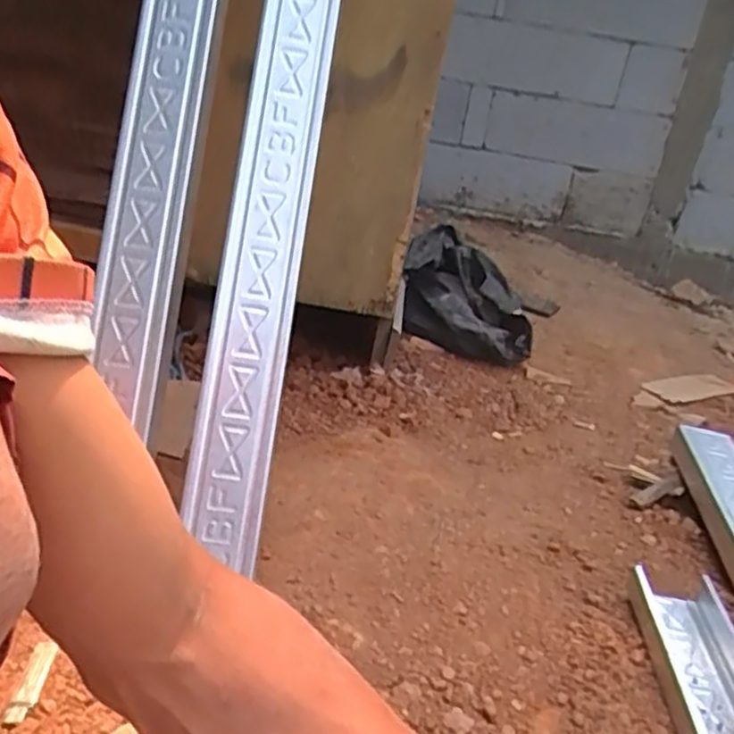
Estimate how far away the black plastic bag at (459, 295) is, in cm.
133.6
